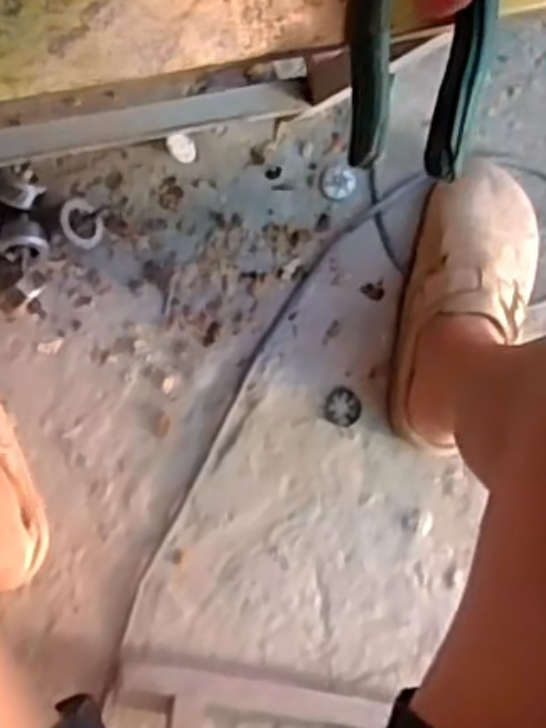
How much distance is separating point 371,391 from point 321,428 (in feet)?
0.186

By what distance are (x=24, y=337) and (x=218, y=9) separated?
46.4 cm

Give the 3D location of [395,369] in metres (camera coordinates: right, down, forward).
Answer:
(0.105, 0.004, 0.845)

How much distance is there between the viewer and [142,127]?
72.4cm

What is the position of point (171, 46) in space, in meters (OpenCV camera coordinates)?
(-0.041, -0.127, 0.373)

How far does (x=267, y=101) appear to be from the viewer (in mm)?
721

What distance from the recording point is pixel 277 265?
828 millimetres

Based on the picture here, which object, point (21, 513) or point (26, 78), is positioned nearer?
point (26, 78)

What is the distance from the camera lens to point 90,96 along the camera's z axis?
783 mm

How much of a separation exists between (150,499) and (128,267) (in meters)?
0.192

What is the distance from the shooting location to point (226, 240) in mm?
815

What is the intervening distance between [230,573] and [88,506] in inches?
5.20

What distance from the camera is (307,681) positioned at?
0.855 m

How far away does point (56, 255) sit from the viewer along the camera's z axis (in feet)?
2.569

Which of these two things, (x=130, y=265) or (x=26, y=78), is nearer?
(x=26, y=78)

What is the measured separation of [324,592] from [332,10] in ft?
1.872

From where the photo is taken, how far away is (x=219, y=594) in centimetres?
83.3

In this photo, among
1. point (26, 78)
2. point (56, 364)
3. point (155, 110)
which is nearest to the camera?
point (26, 78)

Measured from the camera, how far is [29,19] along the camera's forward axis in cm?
36.1

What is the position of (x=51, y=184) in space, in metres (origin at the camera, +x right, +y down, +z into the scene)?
(-0.182, -0.147, 0.775)

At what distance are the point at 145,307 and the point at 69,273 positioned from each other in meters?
0.069

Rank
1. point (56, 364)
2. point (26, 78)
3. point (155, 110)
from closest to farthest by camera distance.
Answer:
1. point (26, 78)
2. point (155, 110)
3. point (56, 364)

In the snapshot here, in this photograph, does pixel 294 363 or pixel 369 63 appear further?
pixel 294 363
